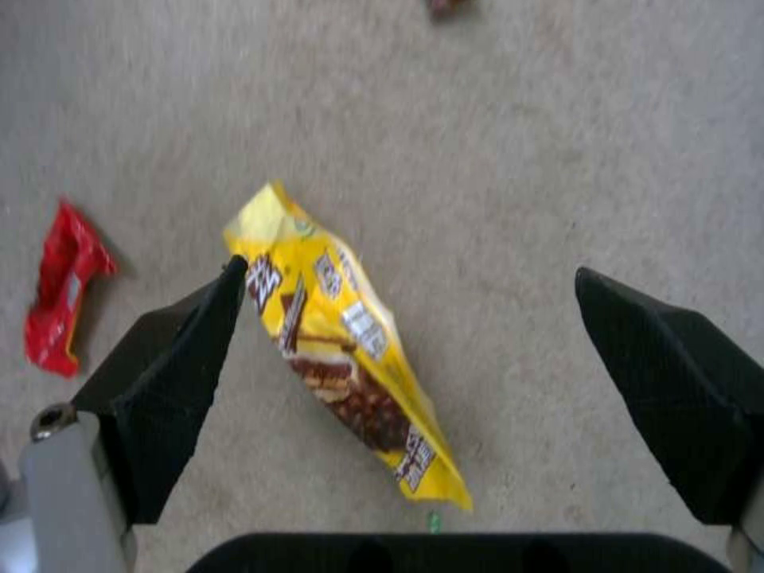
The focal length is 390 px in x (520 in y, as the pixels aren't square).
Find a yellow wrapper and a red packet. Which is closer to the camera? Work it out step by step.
Yellow wrapper: pixel (342, 350), depth ≈ 23.7 cm
Red packet: pixel (64, 286), depth ≈ 20.2 cm
Depths: 20.2 < 23.7
Closer: red packet
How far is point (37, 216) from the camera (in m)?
0.203
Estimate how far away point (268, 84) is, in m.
0.243
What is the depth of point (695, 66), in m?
0.350
